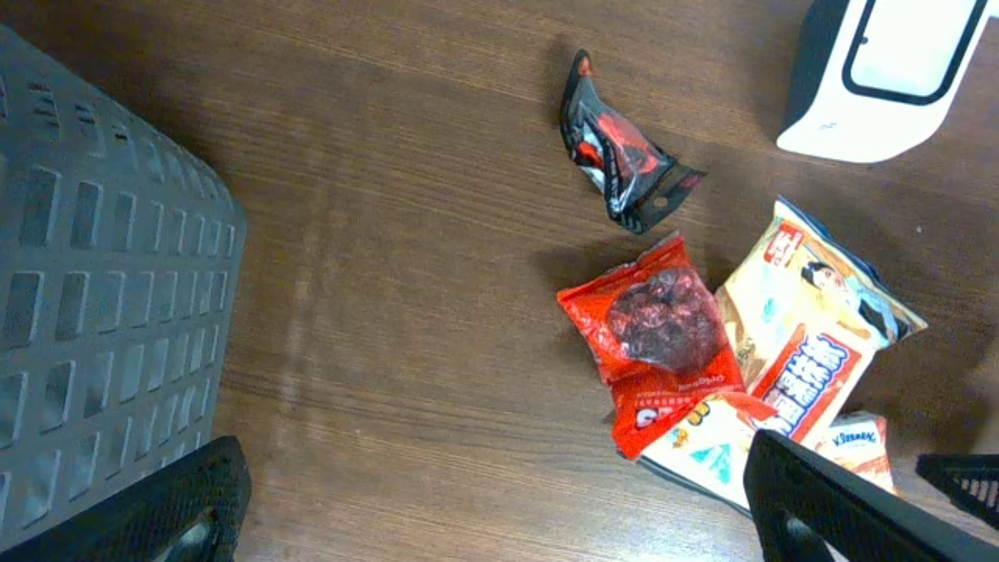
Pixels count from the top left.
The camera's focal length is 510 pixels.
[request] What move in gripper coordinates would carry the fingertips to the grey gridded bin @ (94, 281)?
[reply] Left: 16.9 centimetres, down: 2.0 centimetres and forward: 11.7 centimetres.
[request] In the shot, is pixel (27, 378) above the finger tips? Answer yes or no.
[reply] Yes.
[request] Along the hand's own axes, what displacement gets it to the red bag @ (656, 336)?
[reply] Right: 10.6 centimetres, down: 11.2 centimetres and forward: 22.2 centimetres.
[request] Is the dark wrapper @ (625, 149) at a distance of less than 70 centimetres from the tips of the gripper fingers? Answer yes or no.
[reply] Yes.
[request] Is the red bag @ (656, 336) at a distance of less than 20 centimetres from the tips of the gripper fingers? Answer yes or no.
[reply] No.
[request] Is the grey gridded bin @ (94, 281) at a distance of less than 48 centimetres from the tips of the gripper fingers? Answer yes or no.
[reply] Yes.
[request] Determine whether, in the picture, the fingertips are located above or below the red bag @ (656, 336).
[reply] Below.
